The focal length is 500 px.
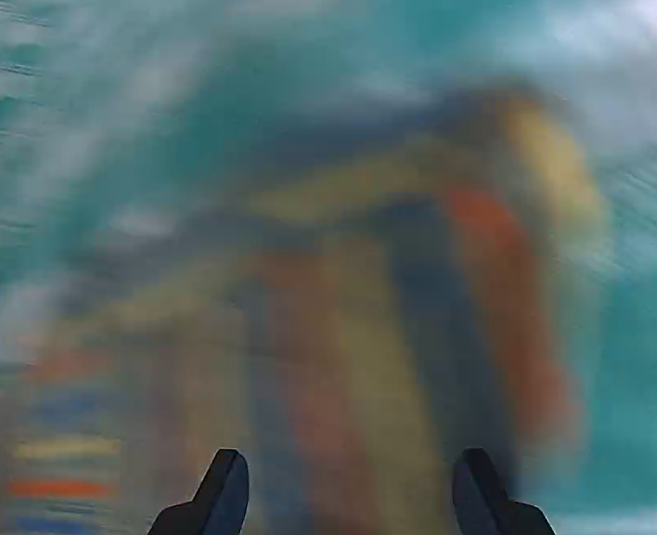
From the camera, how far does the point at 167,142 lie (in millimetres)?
297

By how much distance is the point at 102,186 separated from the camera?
1.122ft

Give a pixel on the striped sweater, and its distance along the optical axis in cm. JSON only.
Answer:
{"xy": [340, 360], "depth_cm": 16.3}

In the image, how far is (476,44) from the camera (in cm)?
17.0

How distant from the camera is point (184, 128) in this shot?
28.8cm

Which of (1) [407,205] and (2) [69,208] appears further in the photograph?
(2) [69,208]

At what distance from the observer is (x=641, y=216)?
116 millimetres

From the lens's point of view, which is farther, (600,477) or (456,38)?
(456,38)

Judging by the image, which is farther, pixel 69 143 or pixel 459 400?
pixel 69 143

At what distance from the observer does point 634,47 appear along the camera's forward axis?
12.9 centimetres

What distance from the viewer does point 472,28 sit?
0.17 meters

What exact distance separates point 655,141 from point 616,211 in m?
0.03

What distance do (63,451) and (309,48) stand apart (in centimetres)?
27.5

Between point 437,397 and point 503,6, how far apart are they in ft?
0.49

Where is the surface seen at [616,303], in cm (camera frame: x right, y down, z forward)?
(7.5, 0.7, 11.5)

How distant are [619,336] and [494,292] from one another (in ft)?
0.13

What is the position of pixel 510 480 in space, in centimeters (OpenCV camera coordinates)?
(4.7, 5.4, 11.4)

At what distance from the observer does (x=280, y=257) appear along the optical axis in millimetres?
198
